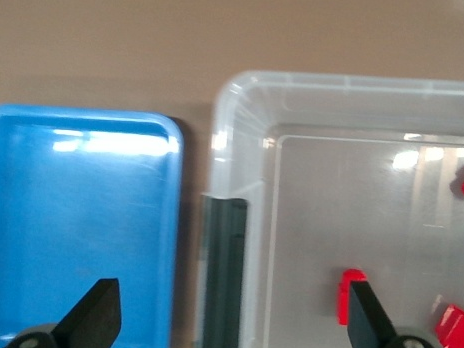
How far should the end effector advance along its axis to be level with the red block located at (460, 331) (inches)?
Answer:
9.4 inches along the approach axis.
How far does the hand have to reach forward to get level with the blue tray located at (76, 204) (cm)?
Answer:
33.0 centimeters in the pointing direction.
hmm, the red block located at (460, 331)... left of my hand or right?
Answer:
Right, I think.
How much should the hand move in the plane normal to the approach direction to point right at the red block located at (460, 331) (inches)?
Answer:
Shift 9.0 inches to the right and 5.9 inches down.
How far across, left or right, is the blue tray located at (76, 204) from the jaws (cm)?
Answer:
Close to 22.4 centimeters to the left.
